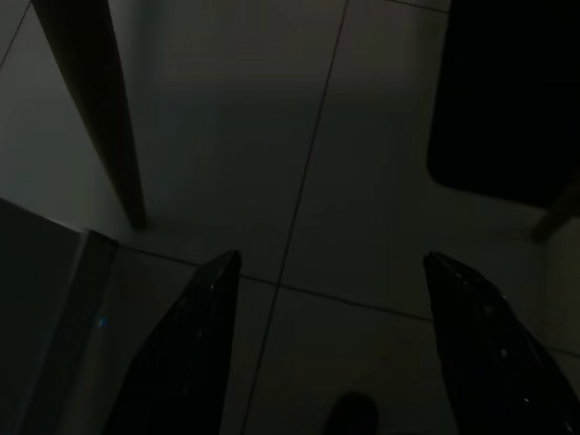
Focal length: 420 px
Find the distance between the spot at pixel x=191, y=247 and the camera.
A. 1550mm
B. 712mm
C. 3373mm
B.
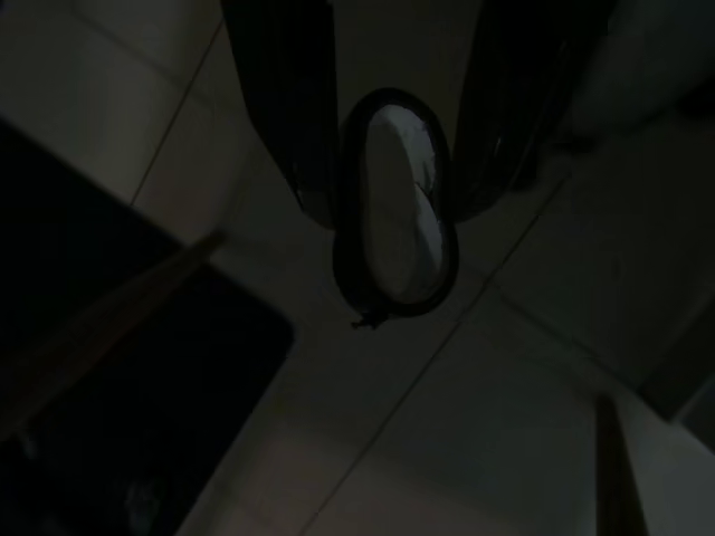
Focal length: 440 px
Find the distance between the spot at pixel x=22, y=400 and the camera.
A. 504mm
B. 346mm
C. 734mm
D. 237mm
B.
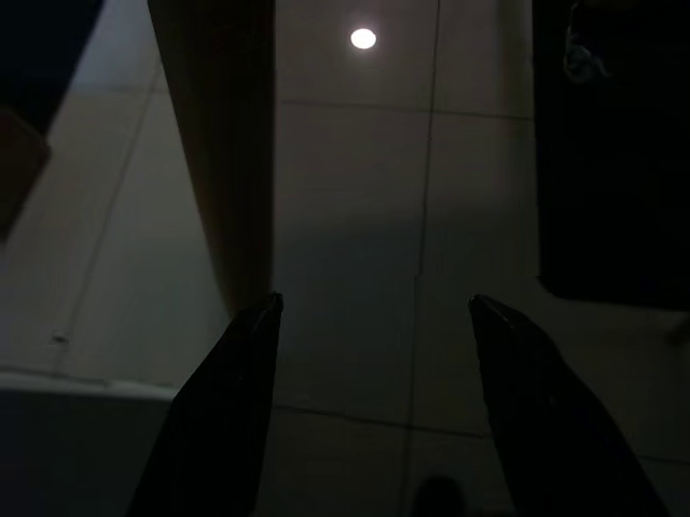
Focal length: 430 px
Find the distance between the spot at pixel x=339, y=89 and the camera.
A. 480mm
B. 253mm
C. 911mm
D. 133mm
C.
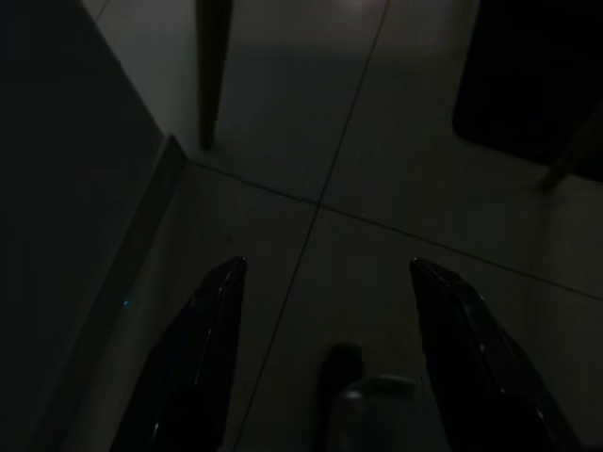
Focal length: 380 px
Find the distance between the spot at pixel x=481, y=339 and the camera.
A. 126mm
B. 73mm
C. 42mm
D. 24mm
B.
